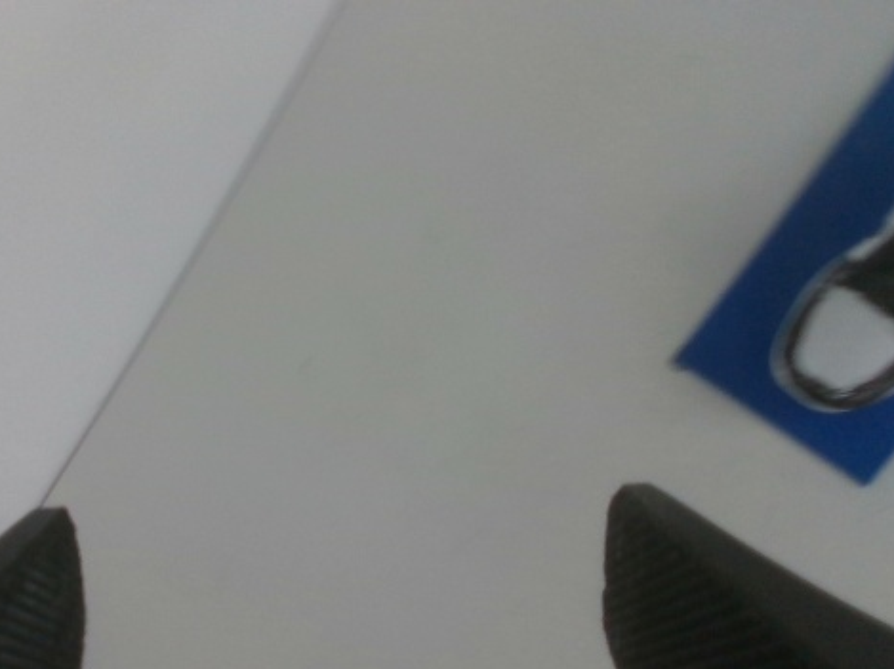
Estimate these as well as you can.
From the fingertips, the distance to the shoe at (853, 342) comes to 358 millimeters.
